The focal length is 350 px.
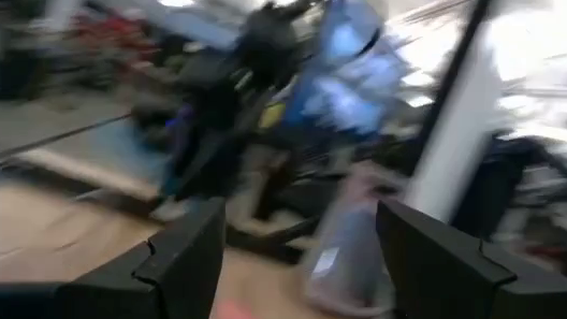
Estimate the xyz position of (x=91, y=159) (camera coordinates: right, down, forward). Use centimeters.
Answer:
(-172.6, 0.0, 305.5)

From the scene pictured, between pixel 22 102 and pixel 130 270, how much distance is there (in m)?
4.78

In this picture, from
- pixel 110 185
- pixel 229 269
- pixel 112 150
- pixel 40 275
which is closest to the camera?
pixel 40 275

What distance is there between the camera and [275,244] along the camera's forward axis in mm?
735

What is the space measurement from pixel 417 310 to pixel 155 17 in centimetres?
543.2

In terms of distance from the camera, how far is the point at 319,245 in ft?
2.06

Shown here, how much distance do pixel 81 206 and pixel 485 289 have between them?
68.8 cm

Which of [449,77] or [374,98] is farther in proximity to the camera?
[374,98]

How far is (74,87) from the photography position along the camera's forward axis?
4710 millimetres

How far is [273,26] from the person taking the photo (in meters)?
0.38

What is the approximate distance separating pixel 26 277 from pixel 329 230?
0.44m

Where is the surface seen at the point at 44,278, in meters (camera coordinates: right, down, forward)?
(-0.299, 0.149, 0.423)

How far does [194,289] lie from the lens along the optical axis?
0.253 ft

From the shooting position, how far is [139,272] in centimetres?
6.1

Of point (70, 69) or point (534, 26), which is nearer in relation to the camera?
point (534, 26)

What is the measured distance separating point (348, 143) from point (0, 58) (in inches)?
165.54

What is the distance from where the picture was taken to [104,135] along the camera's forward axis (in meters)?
3.80

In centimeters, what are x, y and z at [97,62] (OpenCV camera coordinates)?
(-264.4, -137.0, 478.1)

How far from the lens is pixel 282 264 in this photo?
71.4 centimetres

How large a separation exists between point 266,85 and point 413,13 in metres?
4.05

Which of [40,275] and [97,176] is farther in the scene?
[97,176]

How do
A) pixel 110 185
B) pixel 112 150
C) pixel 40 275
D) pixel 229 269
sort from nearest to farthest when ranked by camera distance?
pixel 40 275 < pixel 229 269 < pixel 110 185 < pixel 112 150

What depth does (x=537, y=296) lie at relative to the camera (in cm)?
5.3
